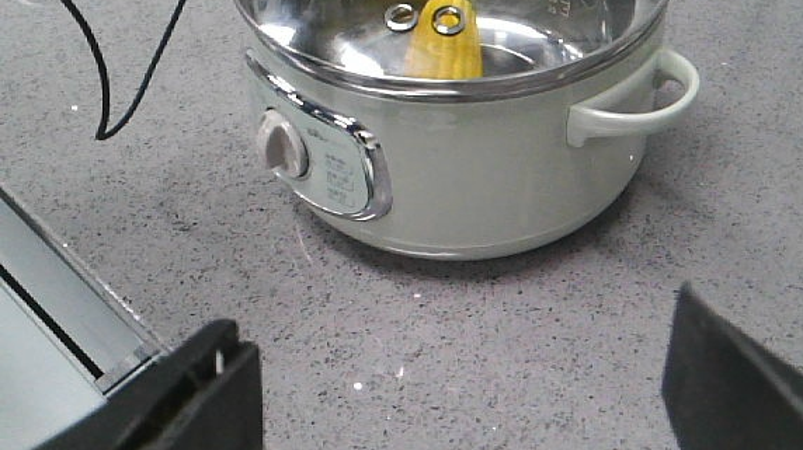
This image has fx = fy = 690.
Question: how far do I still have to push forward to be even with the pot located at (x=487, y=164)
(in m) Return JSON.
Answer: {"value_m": 0.220}

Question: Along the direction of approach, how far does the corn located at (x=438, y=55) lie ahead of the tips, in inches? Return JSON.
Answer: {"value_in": 10.9}

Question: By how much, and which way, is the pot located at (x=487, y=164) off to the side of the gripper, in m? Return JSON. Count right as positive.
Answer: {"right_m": 0.016}

